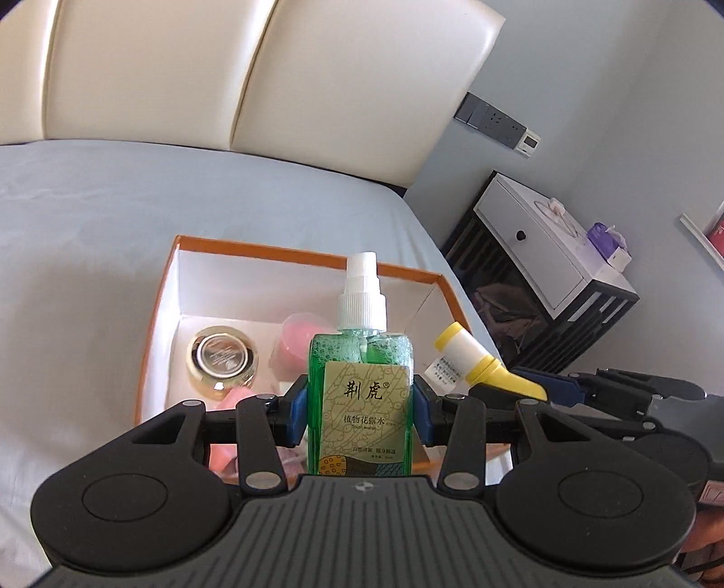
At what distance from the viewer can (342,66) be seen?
0.552 meters

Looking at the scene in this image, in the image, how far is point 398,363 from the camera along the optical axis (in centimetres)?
12.9

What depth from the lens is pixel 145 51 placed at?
1.311 feet

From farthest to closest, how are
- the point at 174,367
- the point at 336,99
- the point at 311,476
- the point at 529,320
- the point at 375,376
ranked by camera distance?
1. the point at 529,320
2. the point at 336,99
3. the point at 174,367
4. the point at 375,376
5. the point at 311,476

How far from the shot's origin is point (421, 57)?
56.2 cm

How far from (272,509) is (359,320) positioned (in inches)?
3.56

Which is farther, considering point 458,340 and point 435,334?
point 435,334

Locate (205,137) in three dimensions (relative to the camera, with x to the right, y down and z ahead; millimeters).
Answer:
(-336, -342, 590)

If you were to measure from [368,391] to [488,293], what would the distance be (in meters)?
1.142

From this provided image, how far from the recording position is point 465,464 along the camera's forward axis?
6.5cm

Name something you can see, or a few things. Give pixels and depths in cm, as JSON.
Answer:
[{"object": "orange box", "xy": [312, 256], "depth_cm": 33.2}, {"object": "green spray bottle", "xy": [361, 394], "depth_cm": 12.3}, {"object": "gold jar", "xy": [223, 360], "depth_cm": 30.2}]

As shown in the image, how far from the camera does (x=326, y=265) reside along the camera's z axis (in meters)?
0.345

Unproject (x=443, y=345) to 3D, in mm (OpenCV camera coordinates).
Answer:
(47, 27, 198)

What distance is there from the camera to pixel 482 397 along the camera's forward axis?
0.173 metres

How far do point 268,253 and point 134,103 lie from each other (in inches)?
21.06

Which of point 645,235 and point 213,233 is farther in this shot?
point 645,235

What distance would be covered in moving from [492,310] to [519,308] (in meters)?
0.126

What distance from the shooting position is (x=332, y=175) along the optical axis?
2.377 feet
